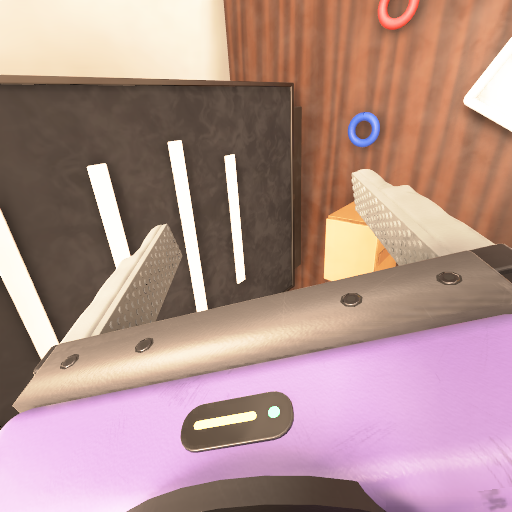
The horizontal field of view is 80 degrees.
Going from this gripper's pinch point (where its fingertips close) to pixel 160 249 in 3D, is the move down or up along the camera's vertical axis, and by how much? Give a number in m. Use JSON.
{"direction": "down", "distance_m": 0.020}

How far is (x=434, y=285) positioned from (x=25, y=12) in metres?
0.782

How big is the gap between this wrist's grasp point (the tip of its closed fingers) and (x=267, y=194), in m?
0.488

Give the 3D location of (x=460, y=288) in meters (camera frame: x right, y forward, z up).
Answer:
(0.041, 0.062, -0.007)

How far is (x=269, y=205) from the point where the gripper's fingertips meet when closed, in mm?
498

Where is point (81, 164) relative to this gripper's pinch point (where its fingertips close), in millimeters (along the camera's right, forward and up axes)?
(-215, 187, 88)

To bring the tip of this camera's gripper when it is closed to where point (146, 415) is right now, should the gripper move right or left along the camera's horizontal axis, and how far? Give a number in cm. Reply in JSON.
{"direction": "left", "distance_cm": 2.3}

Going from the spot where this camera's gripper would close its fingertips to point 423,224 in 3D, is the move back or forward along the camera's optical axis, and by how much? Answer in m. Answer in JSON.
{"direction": "back", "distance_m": 0.080}

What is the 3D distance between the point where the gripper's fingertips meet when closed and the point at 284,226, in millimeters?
560

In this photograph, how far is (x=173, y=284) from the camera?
20.63 inches

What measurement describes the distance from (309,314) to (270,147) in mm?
609

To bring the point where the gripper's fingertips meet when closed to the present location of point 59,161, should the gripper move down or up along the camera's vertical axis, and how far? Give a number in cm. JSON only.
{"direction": "up", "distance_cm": 8.6}

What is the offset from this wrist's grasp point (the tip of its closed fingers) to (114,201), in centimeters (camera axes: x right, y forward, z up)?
(-19.0, 22.0, 4.9)

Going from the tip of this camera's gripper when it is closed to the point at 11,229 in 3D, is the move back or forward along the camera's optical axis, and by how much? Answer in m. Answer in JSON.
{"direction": "forward", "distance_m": 0.151}

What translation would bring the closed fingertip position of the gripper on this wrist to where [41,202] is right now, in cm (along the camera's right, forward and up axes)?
(-24.9, 16.6, 3.8)

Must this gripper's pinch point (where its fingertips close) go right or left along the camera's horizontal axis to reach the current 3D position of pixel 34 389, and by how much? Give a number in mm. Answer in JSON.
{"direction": "left", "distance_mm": 55}

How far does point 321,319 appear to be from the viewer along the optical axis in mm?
65

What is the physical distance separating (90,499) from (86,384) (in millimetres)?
27

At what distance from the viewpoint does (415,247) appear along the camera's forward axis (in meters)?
0.105

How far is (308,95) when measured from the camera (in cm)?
66.5
